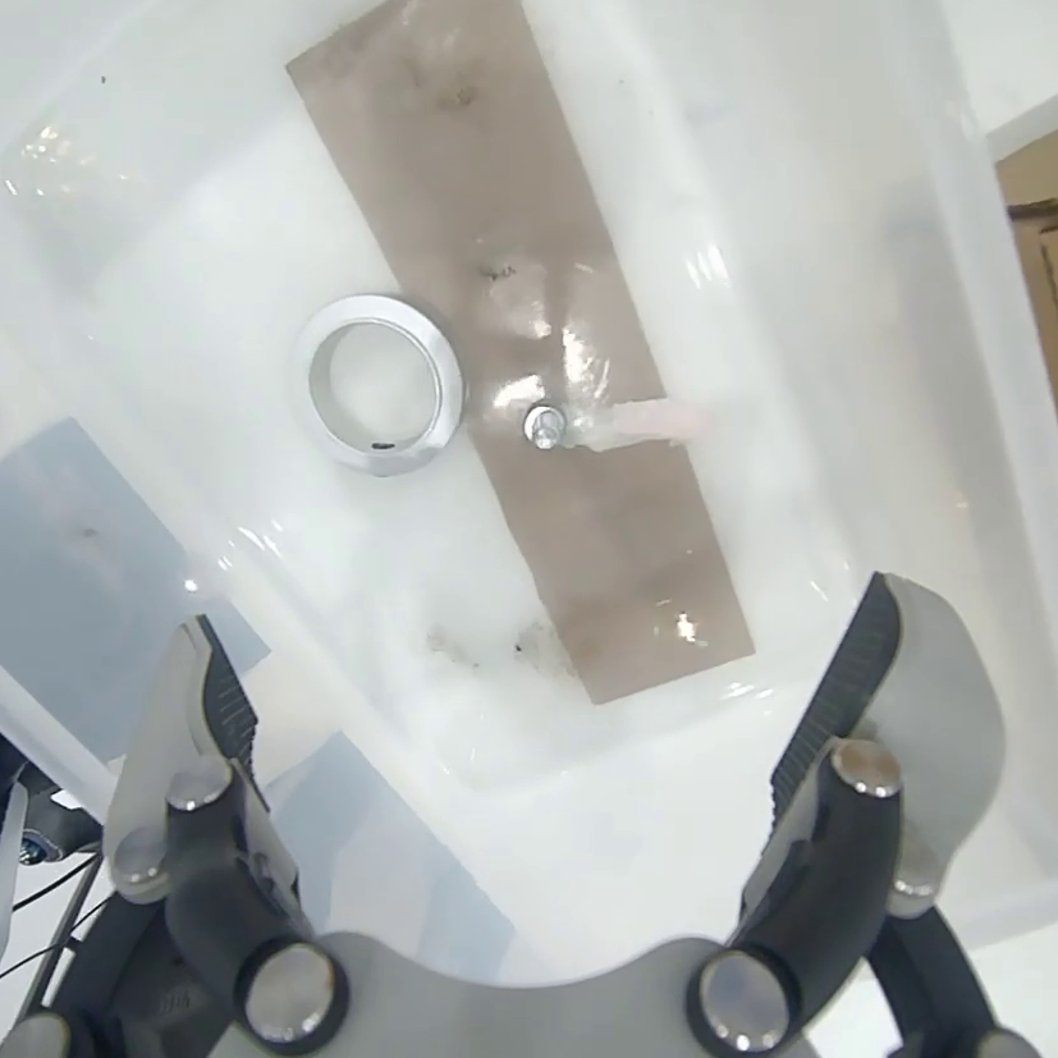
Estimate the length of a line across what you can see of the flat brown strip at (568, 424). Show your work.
Physical size: about 21.8 cm
Edge pixels: (389, 0), (676, 678)
Apparent size = sqrt((676 - 389)^2 + (678 - 0)^2) = 736 px
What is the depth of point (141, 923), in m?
0.08
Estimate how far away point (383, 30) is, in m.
0.15
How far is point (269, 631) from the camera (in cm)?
22.4
